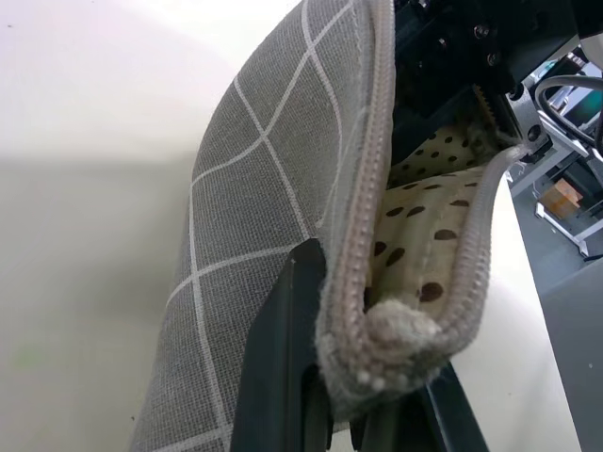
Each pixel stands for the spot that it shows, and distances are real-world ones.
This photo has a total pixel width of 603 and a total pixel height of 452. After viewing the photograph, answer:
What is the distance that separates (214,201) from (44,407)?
0.072 m

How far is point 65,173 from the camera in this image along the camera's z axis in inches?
5.71

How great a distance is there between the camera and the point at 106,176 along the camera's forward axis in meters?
0.153

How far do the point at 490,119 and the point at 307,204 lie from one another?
0.088m

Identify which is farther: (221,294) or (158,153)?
(158,153)

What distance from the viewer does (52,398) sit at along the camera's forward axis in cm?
9.9

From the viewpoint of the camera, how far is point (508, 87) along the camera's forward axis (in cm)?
13.1

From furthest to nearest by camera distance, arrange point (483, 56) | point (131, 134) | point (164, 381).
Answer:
point (131, 134)
point (483, 56)
point (164, 381)

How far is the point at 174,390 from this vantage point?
90 millimetres

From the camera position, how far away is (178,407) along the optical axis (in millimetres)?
87

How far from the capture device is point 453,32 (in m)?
0.130

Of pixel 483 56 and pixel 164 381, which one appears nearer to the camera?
pixel 164 381

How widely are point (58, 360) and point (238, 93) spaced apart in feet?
0.326

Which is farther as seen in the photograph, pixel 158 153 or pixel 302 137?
pixel 158 153

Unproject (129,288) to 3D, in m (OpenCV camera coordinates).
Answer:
(-0.057, 0.020, 0.124)

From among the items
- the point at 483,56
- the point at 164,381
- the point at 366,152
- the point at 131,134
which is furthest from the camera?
the point at 131,134

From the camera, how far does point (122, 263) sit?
0.130m

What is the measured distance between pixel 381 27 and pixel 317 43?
0.094 feet

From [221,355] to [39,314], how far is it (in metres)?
0.065

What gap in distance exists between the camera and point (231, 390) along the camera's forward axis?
8.3cm

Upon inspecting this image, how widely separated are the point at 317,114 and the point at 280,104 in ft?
0.055

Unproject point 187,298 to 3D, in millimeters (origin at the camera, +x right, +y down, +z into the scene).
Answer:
(-31, 20, 102)

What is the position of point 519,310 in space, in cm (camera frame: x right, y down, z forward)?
(15.1, 5.7, 25.3)
